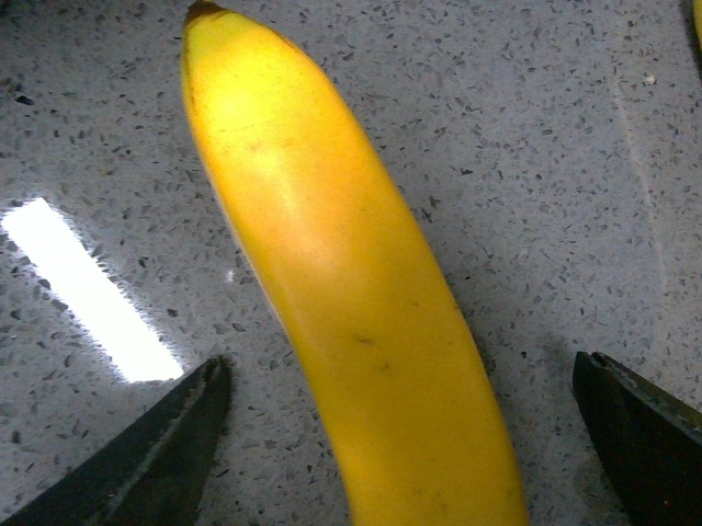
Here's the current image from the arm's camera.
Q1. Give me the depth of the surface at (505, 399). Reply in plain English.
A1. It's about 12.4 centimetres away.

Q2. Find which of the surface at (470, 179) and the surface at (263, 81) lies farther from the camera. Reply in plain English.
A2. Probably the surface at (470, 179).

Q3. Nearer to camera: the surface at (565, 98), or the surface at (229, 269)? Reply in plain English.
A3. That's the surface at (229, 269).

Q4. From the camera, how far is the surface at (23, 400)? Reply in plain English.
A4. I'd say 9.1 centimetres.

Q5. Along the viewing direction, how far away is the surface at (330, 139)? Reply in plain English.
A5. Looks like 8.3 centimetres.

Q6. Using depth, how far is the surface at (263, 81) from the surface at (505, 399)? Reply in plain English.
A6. It comes to 10.3 centimetres.

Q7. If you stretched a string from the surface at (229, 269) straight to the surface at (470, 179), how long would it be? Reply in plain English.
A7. It comes to 7.4 centimetres.

